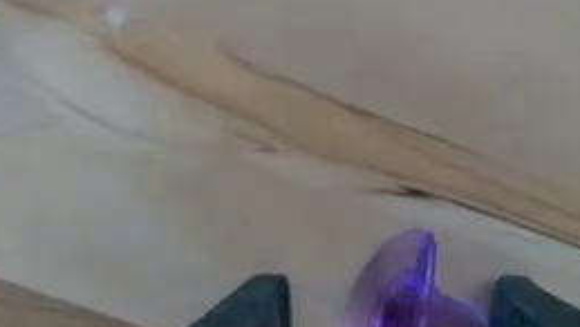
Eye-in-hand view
From the purple trinket near <395, 312> to point <133, 106> it is 5 centimeters.
The depth of the purple trinket near <395, 312> is 11 centimeters.
Along the camera's viewing axis, point <323, 281> is 11 centimeters out.
The distance between the lens and point <431, 290> is 11 centimeters.
Measured from the camera, point <319, 142> is 10 centimeters away.
The camera is separated from point <249, 90> by 10 centimeters.
